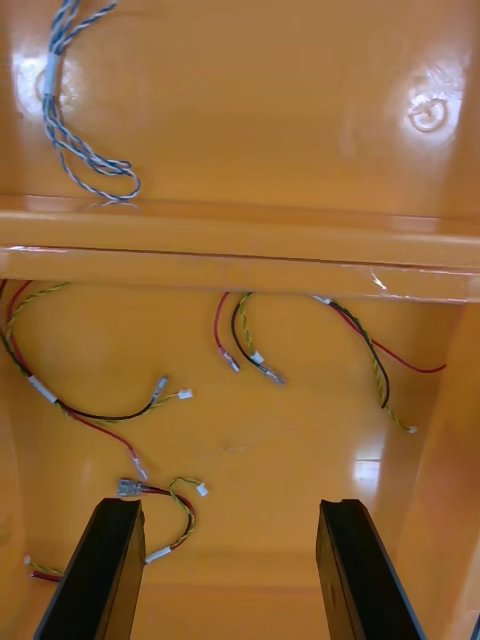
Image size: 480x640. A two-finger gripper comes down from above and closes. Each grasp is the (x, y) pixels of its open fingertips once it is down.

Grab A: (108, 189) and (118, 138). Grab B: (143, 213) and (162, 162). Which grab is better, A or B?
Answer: A

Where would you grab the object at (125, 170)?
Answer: [[110, 116], [145, 234]]

